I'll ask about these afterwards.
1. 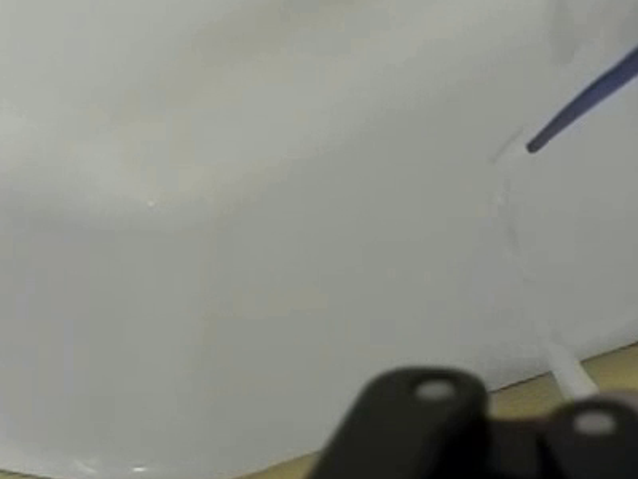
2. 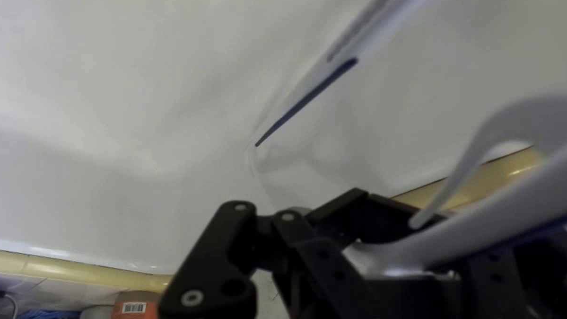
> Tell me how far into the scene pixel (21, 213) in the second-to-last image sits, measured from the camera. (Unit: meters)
0.668
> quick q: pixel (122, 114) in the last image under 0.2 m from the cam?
no
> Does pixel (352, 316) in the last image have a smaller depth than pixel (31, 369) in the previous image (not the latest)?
yes
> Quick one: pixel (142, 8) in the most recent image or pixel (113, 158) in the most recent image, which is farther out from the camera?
pixel (113, 158) in the most recent image
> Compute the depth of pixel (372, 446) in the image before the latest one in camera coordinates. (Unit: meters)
0.121
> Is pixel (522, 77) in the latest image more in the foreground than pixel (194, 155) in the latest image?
yes
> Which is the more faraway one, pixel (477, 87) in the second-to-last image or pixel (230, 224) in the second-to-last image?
pixel (230, 224) in the second-to-last image
